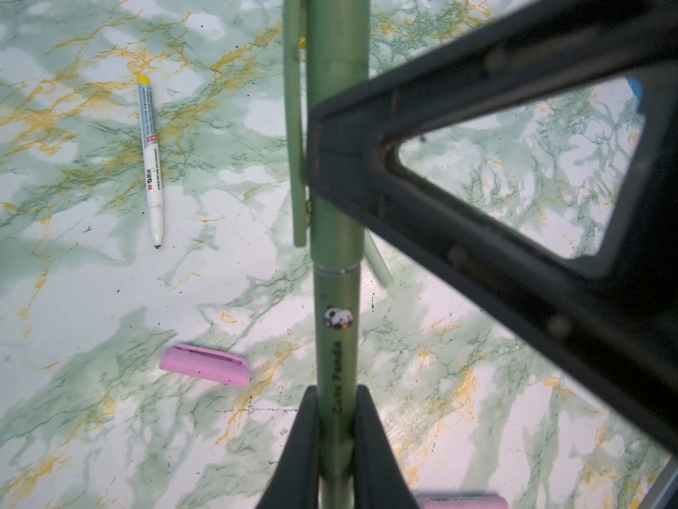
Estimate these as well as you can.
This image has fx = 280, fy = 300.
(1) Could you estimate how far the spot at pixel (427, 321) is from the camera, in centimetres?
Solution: 26.0 centimetres
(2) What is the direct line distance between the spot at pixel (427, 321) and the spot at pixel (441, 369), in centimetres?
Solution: 3.9 centimetres
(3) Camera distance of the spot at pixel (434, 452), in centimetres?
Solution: 24.2 centimetres
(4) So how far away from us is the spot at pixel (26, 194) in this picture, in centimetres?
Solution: 18.8 centimetres
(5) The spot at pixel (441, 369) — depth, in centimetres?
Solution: 25.6 centimetres
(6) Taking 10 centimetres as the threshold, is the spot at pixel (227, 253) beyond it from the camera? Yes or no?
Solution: yes
